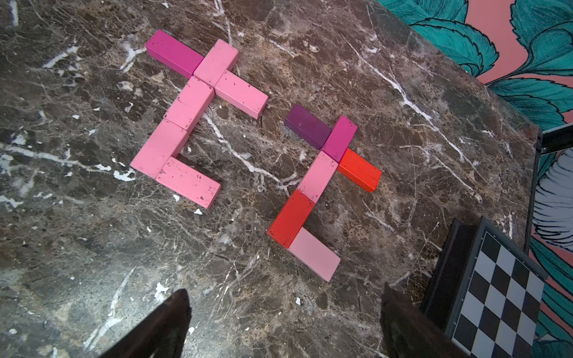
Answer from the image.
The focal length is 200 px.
Seen from the camera, the red foot block at [283, 230] lies at a depth of twenty-three centimetres.
From the image, the width of the pale pink block at [309, 250] is estimated at three centimetres.
To fit around the red foot block at [283, 230], the fingers should spread three centimetres.
The magenta block at [166, 49] has a width of three centimetres.
The physical length of the pale pink block at [309, 250] comes to roughly six centimetres.
Judging from the image, the red foot block at [283, 230] is about six centimetres long.
